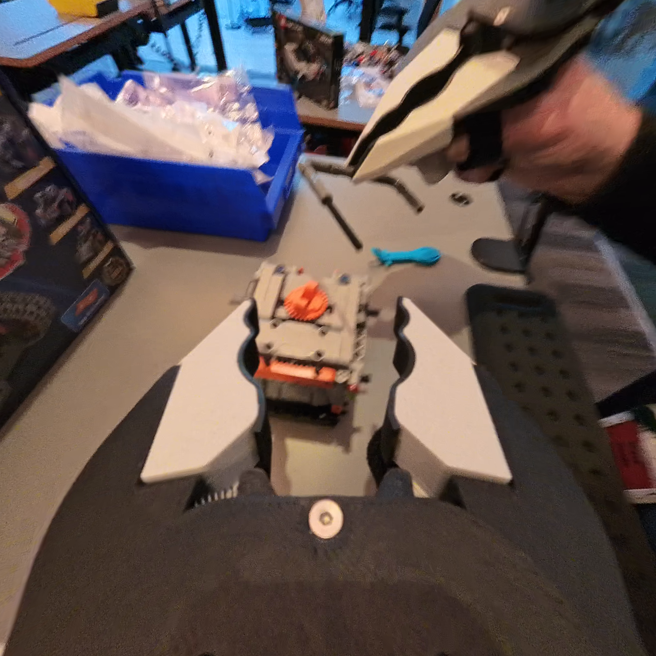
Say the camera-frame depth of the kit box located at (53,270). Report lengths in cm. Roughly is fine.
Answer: About 24 centimetres from the camera.
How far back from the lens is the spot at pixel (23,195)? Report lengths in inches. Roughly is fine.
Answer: The depth is 8 inches.
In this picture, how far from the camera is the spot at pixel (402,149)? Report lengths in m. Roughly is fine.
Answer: Roughly 0.17 metres.
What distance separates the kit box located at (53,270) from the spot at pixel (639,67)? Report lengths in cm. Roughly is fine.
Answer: Roughly 472 centimetres in a straight line.
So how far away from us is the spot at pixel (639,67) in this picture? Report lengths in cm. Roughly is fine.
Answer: The depth is 265 centimetres.
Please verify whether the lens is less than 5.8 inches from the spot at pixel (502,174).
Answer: No
